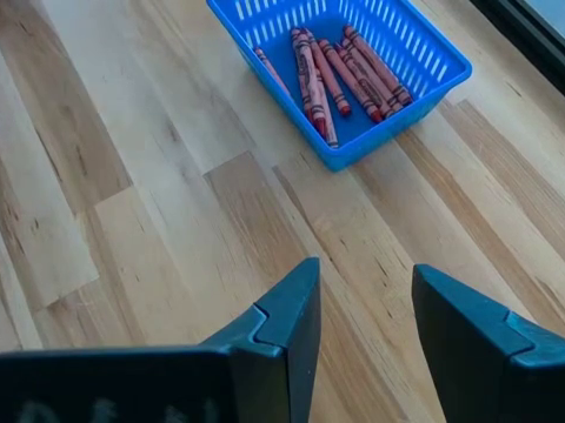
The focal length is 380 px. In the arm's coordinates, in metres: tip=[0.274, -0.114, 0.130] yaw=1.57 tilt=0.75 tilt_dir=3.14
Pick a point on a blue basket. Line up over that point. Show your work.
Blue basket: at (338, 71)
Where the gripper would land: (355, 326)
Gap right in the picture: about -0.013 m
Gap up in the picture: about 0.190 m
Picture right, in the arm's axes = (cos(yaw), sin(yaw)) = (cos(1.57), sin(1.57)) = (0.001, 1.000)
Picture up, in the arm's axes = (-sin(yaw), cos(yaw)) = (-1.000, 0.001)
Move = gap right * picture right + gap up * picture up = -0.013 * (0.001, 1.000) + 0.190 * (-1.000, 0.001) = (-0.190, -0.013) m
Goal = tip + move = (0.274, -0.114) + (-0.190, -0.013) = (0.084, -0.127) m
Length of the move = sqrt((-0.190)^2 + (-0.013)^2) = 0.190 m
Already lined up (within 0.02 m)? 0.190 >= 0.02, so no
